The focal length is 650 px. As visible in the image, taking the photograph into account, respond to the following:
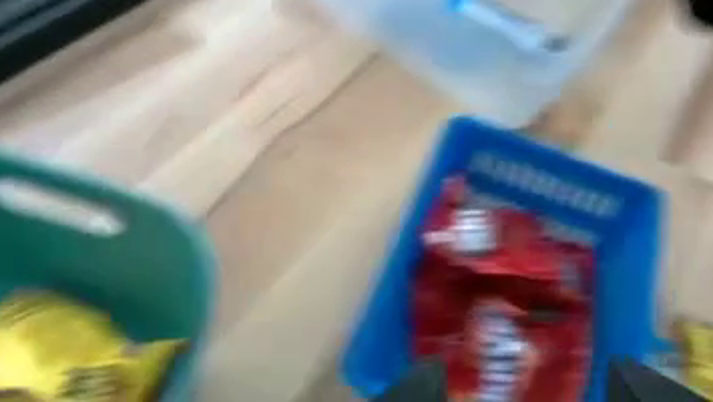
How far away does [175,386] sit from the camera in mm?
234

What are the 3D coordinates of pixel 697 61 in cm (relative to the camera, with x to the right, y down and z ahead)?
(25.9, -10.8, 47.1)

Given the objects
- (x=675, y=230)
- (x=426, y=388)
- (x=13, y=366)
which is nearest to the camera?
(x=426, y=388)

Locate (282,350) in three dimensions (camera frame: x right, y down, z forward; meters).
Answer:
(-0.033, 0.068, 0.299)

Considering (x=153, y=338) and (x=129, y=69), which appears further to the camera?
(x=129, y=69)

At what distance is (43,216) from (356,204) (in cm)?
14.6

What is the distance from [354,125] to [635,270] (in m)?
0.183

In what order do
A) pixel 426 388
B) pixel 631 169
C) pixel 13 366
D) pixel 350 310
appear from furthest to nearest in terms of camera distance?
pixel 631 169, pixel 350 310, pixel 13 366, pixel 426 388

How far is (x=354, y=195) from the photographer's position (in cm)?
35.9

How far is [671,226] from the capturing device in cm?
36.7

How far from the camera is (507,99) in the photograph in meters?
0.386

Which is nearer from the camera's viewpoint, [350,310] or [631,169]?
[350,310]

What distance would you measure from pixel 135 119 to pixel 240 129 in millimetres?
53

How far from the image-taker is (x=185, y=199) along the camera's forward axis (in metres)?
0.346

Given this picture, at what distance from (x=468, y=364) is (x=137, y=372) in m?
0.131

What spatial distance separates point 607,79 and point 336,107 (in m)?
0.194

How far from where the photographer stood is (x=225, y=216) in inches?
13.49

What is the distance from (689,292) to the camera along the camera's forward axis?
0.338m

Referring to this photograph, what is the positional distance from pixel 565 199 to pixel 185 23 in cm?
25.6

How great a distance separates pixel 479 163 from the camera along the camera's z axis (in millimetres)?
329

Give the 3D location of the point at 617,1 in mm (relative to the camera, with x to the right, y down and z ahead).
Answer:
(160, -123, 391)

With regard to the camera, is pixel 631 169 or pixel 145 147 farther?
pixel 631 169

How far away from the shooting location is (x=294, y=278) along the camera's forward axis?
0.324 metres
